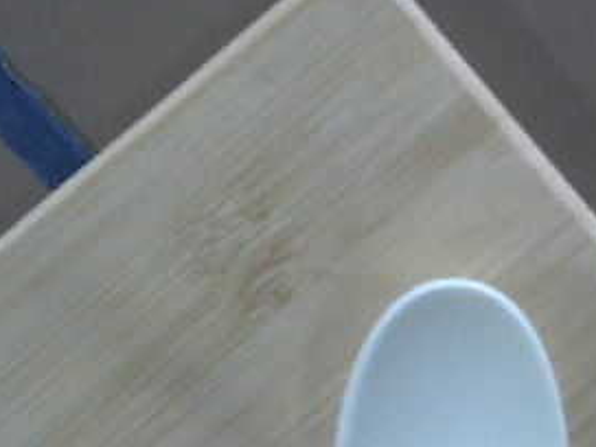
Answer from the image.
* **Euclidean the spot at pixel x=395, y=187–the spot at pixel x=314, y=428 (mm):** 38
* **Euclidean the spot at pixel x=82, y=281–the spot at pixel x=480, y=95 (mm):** 65
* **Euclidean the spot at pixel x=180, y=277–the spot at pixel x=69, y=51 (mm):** 43
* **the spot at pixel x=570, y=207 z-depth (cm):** 15
